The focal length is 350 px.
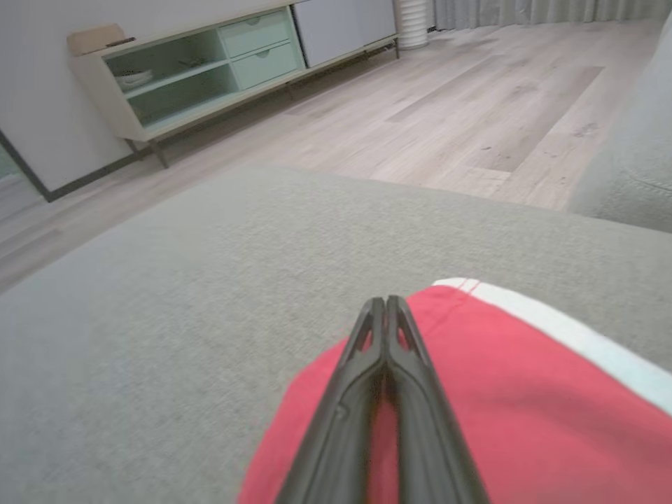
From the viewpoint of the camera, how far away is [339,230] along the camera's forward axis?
271 mm

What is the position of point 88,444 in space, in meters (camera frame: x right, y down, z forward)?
(-0.121, 0.095, 0.174)

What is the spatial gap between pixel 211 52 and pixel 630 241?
2.060 metres

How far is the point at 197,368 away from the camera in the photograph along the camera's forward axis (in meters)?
0.191

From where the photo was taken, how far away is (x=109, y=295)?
0.282 metres

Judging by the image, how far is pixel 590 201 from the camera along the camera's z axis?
35.5 cm

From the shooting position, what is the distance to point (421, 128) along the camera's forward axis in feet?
4.761

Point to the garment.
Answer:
(527, 391)

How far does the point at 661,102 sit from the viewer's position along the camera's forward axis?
0.400 metres

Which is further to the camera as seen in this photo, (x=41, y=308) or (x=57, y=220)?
(x=57, y=220)

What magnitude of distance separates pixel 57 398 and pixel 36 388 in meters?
0.026

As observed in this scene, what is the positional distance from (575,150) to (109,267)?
1223 millimetres

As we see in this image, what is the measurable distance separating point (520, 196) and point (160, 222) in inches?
33.69

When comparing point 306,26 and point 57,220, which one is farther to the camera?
point 306,26

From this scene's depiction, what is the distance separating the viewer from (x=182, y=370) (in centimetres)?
19.2

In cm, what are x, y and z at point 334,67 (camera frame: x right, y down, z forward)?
(0.1, -137.6, 270.8)

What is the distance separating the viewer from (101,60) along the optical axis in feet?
4.954

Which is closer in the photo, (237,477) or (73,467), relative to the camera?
(237,477)
